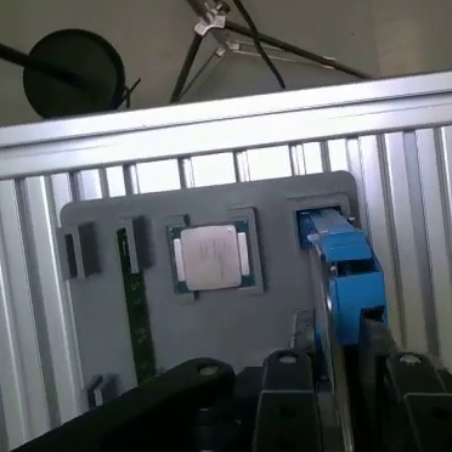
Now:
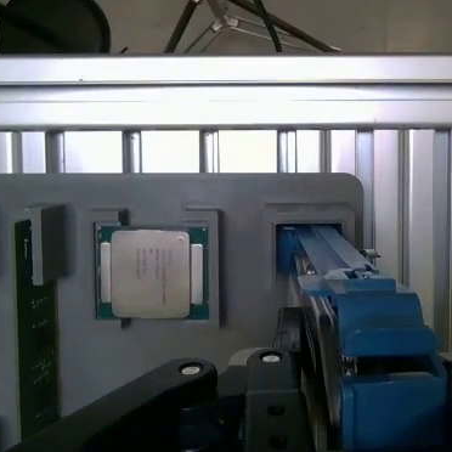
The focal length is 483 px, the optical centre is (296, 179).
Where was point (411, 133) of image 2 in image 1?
[386, 136]
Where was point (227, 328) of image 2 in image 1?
[269, 291]
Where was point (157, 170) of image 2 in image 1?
[205, 184]
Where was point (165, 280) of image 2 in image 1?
[222, 260]
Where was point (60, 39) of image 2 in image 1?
[81, 79]
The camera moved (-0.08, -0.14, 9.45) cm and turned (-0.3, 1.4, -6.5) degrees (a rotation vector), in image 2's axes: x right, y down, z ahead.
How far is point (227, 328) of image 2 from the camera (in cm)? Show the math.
Same point in image 1: (269, 291)
Lens distortion: small
Corrected for the turn = (269, 291) rotated by (0.3, -1.4, 6.5) degrees = (245, 284)
Disparity in y = 284 - 328 = -44 px
Pixels from centre = 284 - 179 = 105 px
Depth = (focal length · move down - pixels from centre · move ahead) / disparity = (483 · (-0.14) - 105 · 9.45) / (-44) = (-67.62 - 992.25) / (-44) = -1059.87 / (-44) = 24.1 cm
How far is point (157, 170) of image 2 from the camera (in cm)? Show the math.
Same point in image 1: (205, 184)
Lens distortion: small
Corrected for the turn = (205, 184) rotated by (0.3, -1.4, 6.5) degrees = (193, 170)
Disparity in x = 193 - 157 = 36 px
Pixels from centre = 193 - 296 = -103 px
Depth = (focal length · move right - pixels from centre · move ahead) / disparity = (483 · (-0.08) - (-103) · 9.45) / 36 = (-38.64 - (-973.35)) / 36 = 934.71 / 36 = 26.0 cm
